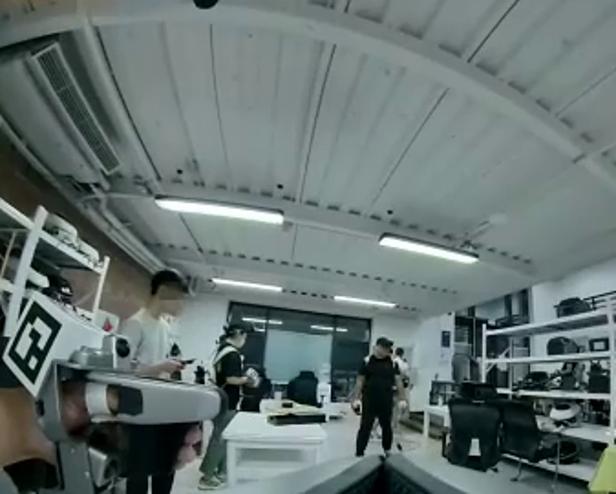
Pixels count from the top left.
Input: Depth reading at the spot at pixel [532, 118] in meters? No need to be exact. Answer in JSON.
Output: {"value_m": 1.3}
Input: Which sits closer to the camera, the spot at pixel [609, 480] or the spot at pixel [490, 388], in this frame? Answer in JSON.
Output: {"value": "spot at pixel [609, 480]"}
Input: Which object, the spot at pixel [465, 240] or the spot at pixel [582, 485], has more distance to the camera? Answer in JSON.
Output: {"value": "spot at pixel [465, 240]"}
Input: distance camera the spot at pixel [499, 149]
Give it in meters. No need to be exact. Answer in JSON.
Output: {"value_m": 1.9}
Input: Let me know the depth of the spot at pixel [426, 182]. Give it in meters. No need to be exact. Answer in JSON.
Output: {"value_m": 2.5}
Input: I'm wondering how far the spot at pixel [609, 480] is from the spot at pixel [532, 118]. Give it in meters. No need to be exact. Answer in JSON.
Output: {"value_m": 2.5}
